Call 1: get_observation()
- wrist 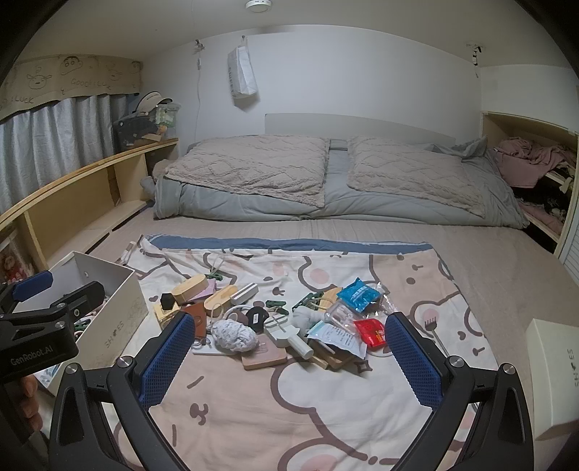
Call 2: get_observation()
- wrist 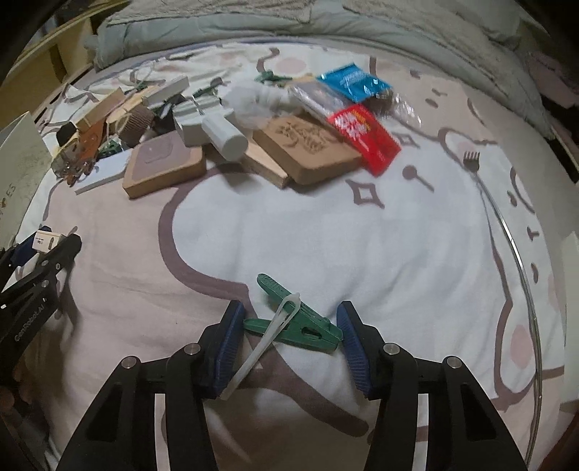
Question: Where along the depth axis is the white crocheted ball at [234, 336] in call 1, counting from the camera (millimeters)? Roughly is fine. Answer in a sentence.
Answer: The white crocheted ball at [234, 336] in call 1 sits about 334 mm away.

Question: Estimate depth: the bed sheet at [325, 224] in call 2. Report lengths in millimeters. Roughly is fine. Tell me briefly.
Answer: About 143 mm from the camera.

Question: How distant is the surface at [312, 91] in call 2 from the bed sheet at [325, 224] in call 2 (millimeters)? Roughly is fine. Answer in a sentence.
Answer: My estimate is 135 mm.

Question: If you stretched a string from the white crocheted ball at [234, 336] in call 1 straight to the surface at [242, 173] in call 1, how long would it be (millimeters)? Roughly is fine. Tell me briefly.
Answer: About 694 mm apart.

